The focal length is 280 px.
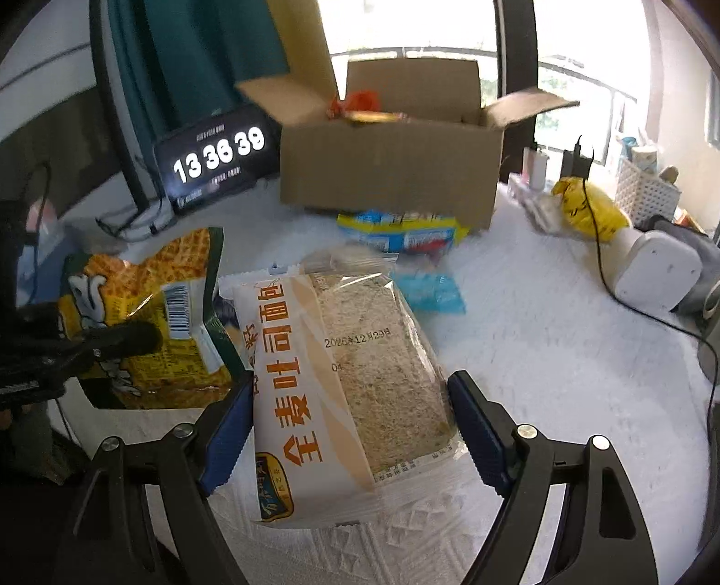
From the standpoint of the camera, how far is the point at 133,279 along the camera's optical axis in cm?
13.0

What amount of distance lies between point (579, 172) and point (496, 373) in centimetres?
37.5

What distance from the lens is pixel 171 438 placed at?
2.48 inches

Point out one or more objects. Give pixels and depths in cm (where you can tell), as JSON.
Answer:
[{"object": "wrapped toast bread pack", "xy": [340, 373], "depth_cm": 10.9}, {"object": "light blue packet", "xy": [432, 295], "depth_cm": 21.3}, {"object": "yellow bag", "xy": [584, 212], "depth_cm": 24.5}, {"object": "white basket", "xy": [643, 194]}, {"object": "open cardboard box", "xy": [391, 166], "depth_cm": 29.3}]

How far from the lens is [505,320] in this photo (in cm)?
22.5

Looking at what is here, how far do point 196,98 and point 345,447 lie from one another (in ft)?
2.231

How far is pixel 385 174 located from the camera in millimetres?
300

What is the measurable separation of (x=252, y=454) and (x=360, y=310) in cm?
12.8

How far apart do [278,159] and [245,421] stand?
0.529 metres

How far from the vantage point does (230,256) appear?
13.27 inches

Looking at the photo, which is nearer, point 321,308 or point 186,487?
point 186,487

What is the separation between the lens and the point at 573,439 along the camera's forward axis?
0.137 m

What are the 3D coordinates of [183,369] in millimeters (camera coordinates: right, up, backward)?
(-107, -46, -144)

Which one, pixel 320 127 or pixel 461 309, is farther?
pixel 320 127

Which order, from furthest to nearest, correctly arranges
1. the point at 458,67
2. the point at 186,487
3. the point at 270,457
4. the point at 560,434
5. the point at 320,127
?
the point at 458,67
the point at 320,127
the point at 560,434
the point at 270,457
the point at 186,487

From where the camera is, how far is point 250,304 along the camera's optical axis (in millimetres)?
127

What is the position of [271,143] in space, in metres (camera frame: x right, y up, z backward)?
(-0.174, 0.298, -0.492)

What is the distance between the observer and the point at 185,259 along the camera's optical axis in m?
0.138
